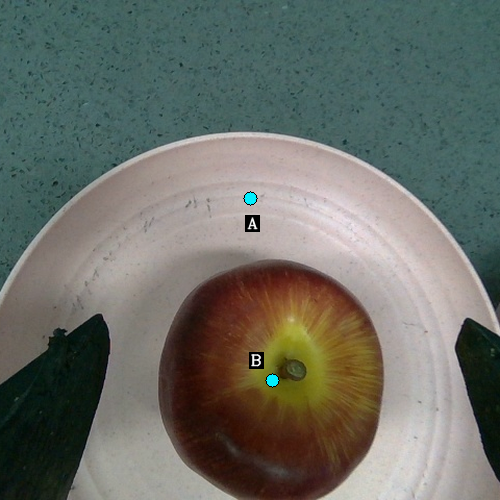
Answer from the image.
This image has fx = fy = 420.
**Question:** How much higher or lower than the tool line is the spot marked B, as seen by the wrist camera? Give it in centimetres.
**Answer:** 2.4 cm down

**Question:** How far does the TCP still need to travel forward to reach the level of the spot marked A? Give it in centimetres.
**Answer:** 11.3 cm

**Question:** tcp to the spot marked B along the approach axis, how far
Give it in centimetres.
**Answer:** 0.7 cm

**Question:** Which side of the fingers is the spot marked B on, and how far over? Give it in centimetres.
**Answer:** 0.1 cm left

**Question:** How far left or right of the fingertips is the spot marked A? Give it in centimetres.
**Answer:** 0.5 cm left

